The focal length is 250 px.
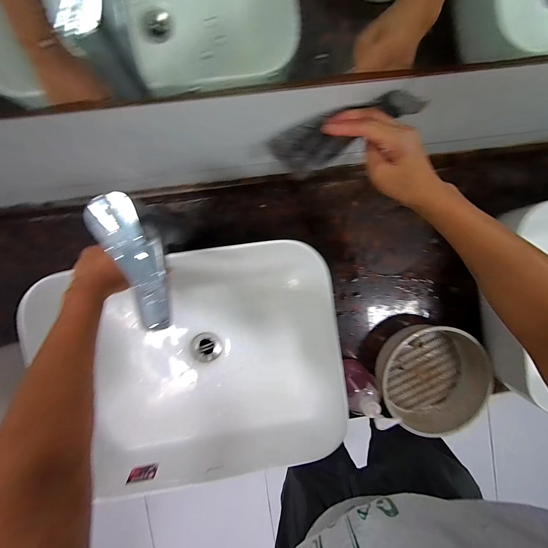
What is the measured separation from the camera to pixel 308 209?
0.552 m

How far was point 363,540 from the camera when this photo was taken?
209 millimetres

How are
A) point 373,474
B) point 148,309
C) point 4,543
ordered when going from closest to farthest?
point 4,543 → point 148,309 → point 373,474

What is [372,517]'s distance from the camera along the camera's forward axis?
8.74 inches

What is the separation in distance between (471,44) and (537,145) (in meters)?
0.241

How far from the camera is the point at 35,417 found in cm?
22.7

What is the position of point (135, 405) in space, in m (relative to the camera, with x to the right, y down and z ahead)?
(-0.273, 0.259, 0.504)

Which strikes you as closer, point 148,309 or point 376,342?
point 148,309

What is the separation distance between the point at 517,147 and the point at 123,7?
28.28 inches

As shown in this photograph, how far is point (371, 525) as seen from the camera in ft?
0.713

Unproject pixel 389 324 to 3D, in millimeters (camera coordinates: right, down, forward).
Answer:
(267, 118, 591)

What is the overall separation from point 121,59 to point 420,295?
655mm

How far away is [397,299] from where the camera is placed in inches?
22.97

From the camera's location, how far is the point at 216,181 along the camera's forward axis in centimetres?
48.4

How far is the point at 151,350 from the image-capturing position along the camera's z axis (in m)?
0.519

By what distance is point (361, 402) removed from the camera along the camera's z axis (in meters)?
0.464

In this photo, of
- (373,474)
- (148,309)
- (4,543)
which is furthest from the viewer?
(373,474)

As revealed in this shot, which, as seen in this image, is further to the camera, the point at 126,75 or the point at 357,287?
the point at 357,287

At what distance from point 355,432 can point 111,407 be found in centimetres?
67.5

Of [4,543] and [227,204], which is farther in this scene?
[227,204]

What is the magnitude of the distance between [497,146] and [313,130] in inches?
18.18

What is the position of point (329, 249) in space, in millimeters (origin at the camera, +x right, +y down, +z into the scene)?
(124, -55, 569)

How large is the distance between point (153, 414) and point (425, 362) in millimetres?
600
